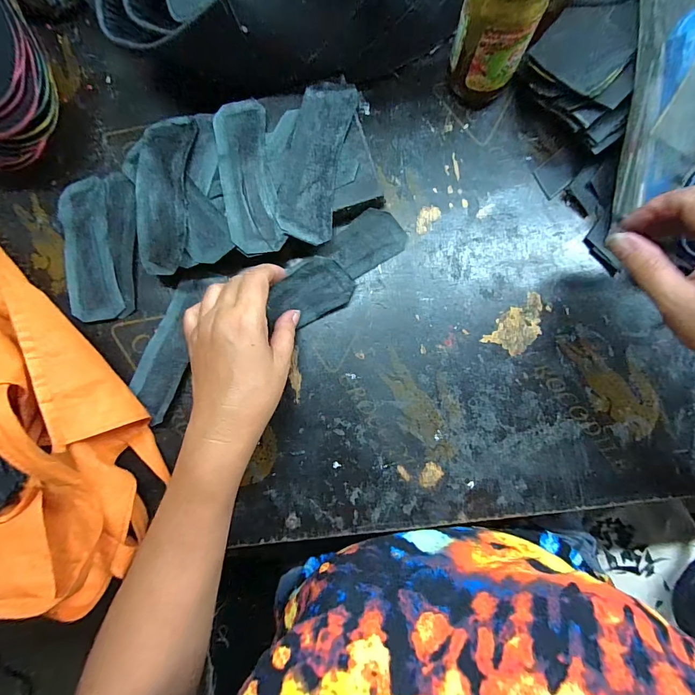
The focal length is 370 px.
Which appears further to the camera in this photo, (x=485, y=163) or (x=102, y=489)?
(x=485, y=163)

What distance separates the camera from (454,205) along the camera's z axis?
354 mm

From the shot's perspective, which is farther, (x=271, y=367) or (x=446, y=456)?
(x=446, y=456)

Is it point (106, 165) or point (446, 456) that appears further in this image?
point (106, 165)

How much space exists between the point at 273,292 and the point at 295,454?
0.149 metres

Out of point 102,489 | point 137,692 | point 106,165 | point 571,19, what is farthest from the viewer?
point 106,165

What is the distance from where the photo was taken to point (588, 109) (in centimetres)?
31.0

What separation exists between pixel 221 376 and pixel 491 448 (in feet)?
0.772

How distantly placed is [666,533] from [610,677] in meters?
0.475

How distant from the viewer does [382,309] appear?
1.136 ft

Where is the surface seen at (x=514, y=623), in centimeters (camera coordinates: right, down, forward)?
(9.1, 15.0, 20.2)

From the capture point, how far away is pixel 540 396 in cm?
33.1

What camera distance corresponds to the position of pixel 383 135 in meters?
0.364

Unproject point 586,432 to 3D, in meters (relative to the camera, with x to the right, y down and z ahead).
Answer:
(0.208, 0.074, 0.324)

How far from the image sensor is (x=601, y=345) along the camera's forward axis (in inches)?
13.10

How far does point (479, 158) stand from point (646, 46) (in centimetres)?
13.8

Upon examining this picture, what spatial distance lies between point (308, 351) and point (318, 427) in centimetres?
7.0

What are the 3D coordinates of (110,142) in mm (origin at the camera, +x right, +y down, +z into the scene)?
(-242, -210, 380)

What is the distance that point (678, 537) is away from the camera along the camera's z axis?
0.506 meters

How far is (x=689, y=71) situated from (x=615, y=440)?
296 mm

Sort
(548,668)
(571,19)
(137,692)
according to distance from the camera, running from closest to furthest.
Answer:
(548,668) → (137,692) → (571,19)

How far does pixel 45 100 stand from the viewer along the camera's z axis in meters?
0.331

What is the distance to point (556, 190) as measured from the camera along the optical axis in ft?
1.145
